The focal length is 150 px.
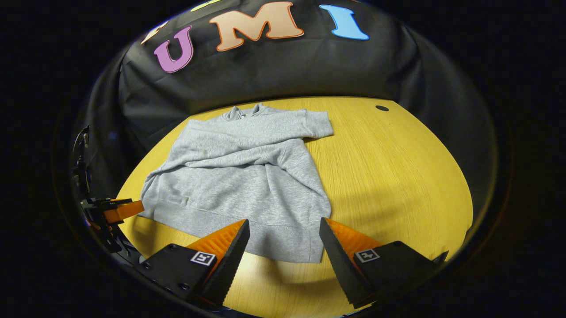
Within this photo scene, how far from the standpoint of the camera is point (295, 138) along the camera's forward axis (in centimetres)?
27.7

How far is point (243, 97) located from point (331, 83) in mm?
393

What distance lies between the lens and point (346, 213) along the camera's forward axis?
161mm

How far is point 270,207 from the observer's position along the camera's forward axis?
181 millimetres

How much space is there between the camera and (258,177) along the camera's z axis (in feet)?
0.732

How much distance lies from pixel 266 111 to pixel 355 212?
15.44 inches

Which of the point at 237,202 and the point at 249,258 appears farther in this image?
the point at 237,202

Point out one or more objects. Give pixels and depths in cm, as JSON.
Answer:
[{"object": "table", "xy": [398, 176], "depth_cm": 18.2}, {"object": "sweatshirt", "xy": [239, 176], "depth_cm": 22.7}]

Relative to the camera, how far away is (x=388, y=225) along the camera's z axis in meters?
0.130

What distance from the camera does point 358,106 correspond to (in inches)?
16.17

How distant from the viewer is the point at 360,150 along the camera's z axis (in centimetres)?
24.4

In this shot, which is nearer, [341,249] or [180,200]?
[341,249]

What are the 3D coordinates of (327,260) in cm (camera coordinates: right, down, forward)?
(5.0, 12.4, 11.6)

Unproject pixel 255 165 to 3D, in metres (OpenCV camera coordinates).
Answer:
(-0.049, 0.006, 0.246)

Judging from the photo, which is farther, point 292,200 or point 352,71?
point 352,71

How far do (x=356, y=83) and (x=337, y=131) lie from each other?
14.46 inches

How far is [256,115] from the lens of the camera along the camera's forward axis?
0.408 metres

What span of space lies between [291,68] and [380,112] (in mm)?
387
